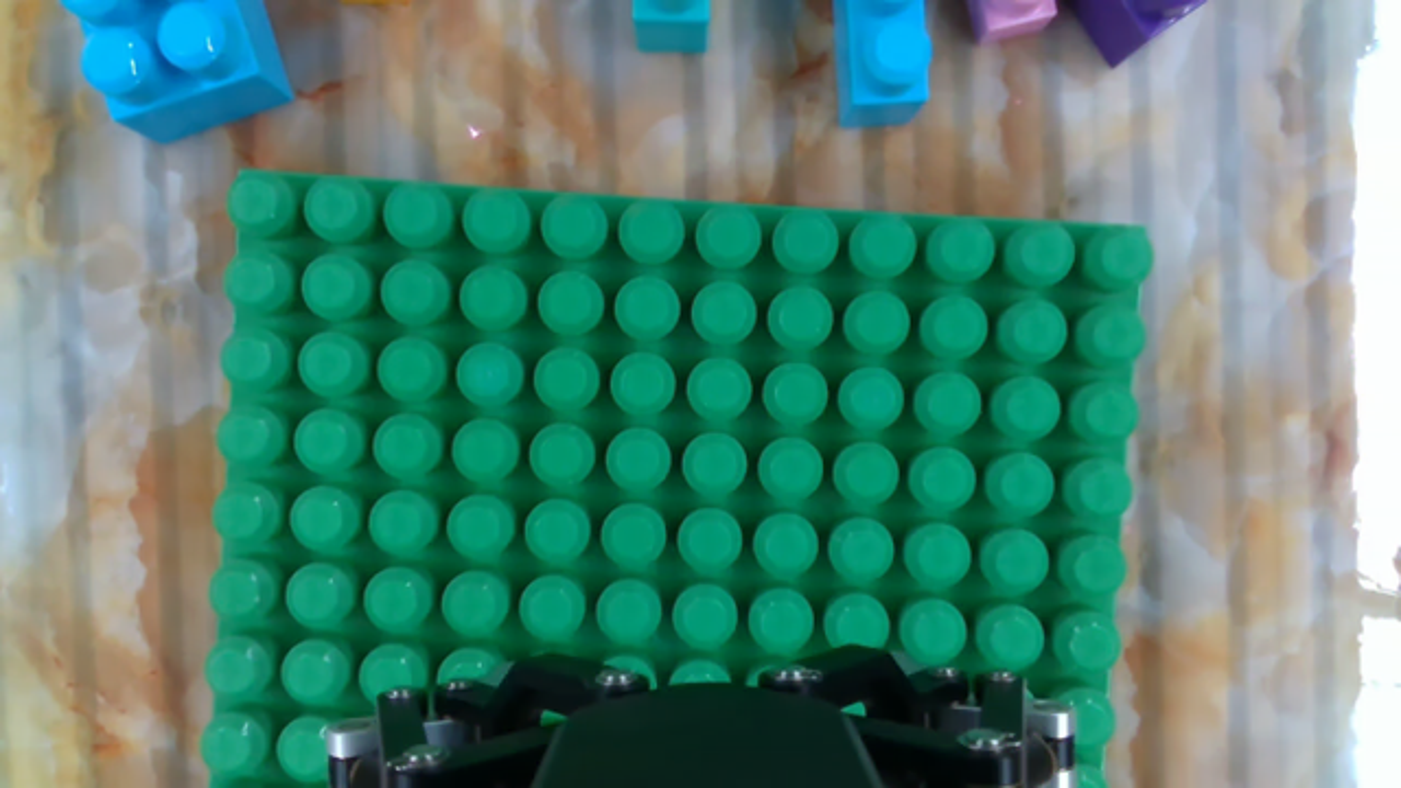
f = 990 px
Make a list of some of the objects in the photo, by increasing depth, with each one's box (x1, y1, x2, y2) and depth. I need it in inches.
1. blue toy brick: [834, 0, 933, 127], 15.3 in
2. blue toy brick: [63, 0, 293, 142], 15.7 in
3. green building block baseplate: [201, 171, 1151, 786], 15.9 in

